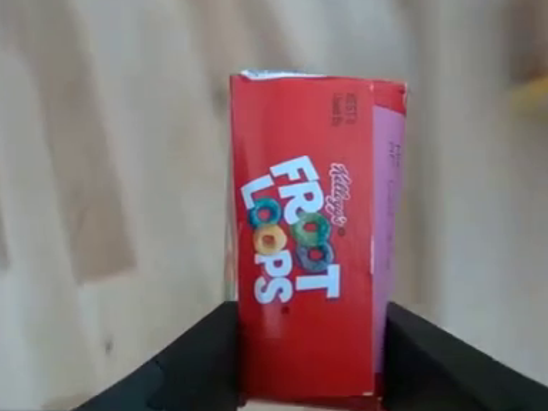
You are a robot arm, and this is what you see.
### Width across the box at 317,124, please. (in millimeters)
31 mm

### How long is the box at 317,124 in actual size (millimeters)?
64 mm

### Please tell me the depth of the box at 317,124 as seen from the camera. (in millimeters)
88 mm

